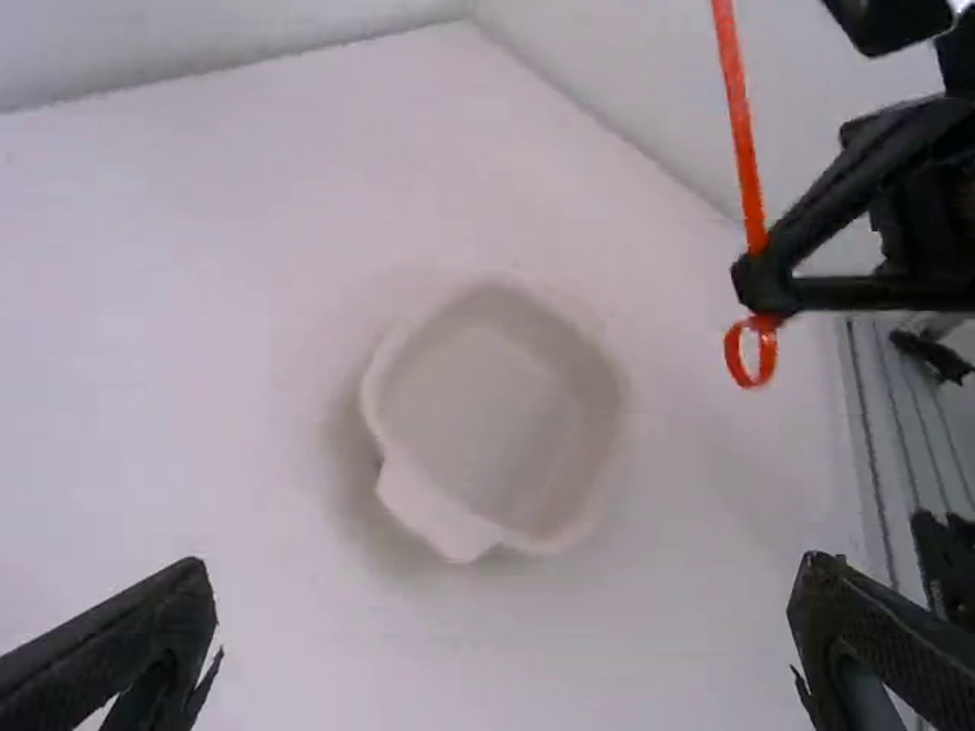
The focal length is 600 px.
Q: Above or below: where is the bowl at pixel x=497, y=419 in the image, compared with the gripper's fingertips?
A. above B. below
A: A
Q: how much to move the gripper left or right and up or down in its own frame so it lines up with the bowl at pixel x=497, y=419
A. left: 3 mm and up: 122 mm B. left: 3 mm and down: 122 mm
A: B
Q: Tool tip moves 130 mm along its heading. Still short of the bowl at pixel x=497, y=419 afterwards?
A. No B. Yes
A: B
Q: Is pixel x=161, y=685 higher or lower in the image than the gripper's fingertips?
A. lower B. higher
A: A
